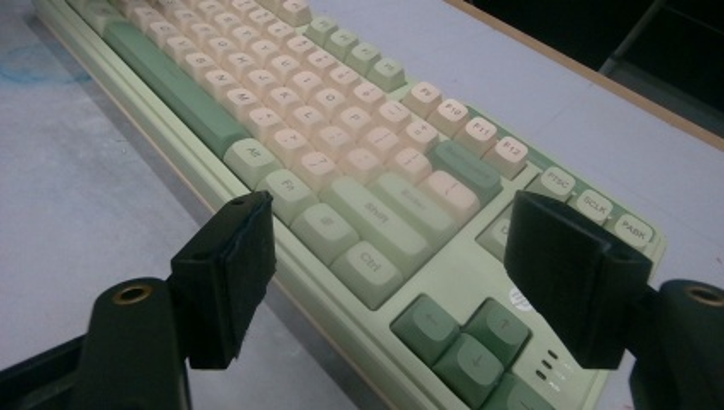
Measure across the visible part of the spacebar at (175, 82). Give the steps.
Actual span ≈ 1.8 cm
Edges: (160, 99), (185, 73)
Span in pixels = √((185 - 160)² + (99 - 73)²) = 36 px
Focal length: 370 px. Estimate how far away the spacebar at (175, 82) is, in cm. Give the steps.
Depth = focal length · actual span / span in pixels = 370 · 1.8 / 36 = 18.5 cm
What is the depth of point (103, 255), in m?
0.145
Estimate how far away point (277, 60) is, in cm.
21.0
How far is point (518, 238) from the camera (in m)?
0.093
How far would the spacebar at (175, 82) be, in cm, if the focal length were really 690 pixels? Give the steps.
Depth = focal length · actual span / span in pixels = 690 · 1.8 / 36 = 34.5 cm
